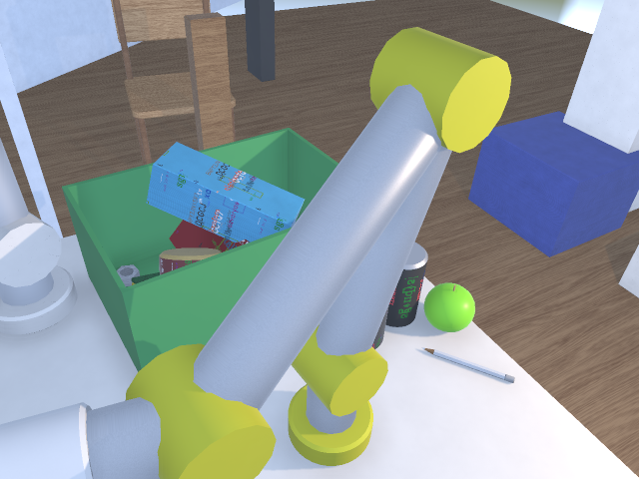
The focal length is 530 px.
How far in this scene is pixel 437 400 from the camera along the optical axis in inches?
27.18

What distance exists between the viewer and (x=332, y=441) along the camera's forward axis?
1.966 feet

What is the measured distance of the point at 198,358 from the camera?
37.8cm

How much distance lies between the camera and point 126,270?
2.778ft

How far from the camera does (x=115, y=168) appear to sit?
270.8 cm

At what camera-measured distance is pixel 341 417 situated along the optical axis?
590 mm

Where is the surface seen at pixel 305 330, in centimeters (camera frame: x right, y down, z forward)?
(-1.0, 6.6, 38.2)

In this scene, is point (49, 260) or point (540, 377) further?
point (540, 377)

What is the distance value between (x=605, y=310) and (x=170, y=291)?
74.47 inches

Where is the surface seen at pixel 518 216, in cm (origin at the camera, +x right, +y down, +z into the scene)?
(88.3, -10.4, 234.4)

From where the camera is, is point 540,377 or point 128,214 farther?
point 540,377

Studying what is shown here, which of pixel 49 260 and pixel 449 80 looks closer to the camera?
pixel 449 80

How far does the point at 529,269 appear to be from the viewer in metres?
2.190

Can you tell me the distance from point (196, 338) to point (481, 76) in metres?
0.480

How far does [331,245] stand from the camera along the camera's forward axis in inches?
15.02

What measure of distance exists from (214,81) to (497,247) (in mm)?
1364

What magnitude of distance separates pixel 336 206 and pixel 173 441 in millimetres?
194
